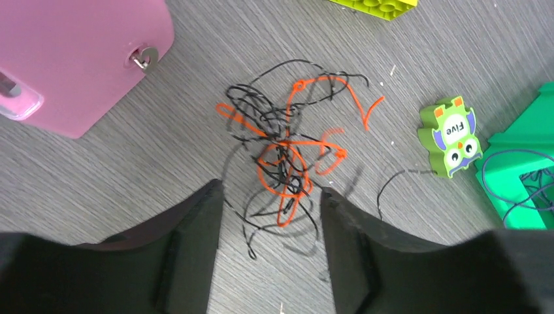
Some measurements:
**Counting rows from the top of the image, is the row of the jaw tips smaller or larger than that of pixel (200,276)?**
The row number is smaller for the jaw tips.

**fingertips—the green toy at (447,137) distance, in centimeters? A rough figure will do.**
20 cm in a straight line.

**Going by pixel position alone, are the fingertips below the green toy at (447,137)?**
Yes.

